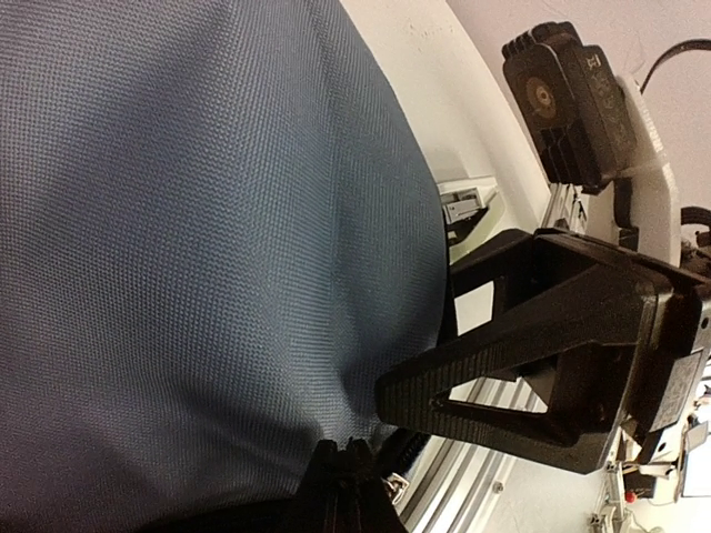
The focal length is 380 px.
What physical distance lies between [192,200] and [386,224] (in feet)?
0.184

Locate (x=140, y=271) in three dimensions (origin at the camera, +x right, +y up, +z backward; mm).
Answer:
(-45, -3, -74)

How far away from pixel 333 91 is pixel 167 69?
1.87 inches

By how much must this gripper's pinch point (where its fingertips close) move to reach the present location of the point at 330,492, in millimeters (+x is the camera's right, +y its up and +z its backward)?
(-4, 4, 26)

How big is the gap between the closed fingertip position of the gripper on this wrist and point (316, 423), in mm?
12

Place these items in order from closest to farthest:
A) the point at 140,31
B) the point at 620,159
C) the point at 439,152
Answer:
the point at 140,31, the point at 620,159, the point at 439,152

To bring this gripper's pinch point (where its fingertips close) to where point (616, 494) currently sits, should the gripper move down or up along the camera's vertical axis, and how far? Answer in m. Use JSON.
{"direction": "down", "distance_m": 0.439}

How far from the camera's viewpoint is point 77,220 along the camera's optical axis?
0.066 meters

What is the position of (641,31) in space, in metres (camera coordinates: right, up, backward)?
(0.395, 0.305, -0.333)

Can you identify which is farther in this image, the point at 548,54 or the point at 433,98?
the point at 433,98

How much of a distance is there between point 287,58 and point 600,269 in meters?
0.105

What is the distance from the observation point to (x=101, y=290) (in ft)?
0.238

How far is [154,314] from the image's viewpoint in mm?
77

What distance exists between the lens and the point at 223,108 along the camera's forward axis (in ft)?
0.243

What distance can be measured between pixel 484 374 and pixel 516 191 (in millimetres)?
396

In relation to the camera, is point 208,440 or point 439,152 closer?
point 208,440

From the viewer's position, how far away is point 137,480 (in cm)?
8.5

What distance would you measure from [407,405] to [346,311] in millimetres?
32

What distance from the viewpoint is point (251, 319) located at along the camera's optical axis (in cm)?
8.5

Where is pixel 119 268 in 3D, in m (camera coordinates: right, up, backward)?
(-0.049, -0.002, -0.073)

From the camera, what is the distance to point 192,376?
8.4 centimetres

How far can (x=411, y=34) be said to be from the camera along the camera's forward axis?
354mm

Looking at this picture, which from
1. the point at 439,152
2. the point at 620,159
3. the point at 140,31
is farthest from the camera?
the point at 439,152

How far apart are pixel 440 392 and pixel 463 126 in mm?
346

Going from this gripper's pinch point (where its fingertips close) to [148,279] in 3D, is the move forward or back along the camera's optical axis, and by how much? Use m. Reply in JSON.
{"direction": "back", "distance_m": 0.019}

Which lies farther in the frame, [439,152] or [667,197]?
[439,152]

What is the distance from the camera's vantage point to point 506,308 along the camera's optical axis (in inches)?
5.92
